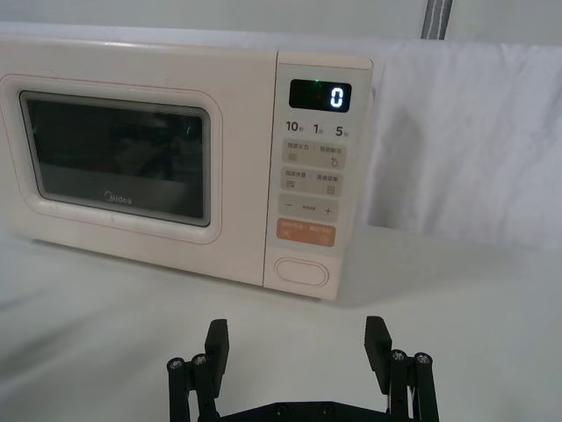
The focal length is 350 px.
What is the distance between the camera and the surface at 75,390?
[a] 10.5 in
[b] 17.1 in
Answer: [a]
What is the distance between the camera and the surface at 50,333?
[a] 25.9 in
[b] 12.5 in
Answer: [b]
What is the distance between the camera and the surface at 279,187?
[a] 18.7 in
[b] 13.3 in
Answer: [b]
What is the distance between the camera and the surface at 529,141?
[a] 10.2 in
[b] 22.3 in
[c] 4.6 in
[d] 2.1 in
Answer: [b]
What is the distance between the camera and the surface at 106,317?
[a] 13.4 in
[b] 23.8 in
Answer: [a]
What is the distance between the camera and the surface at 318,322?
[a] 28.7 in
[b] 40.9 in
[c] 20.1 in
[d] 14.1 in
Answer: [d]
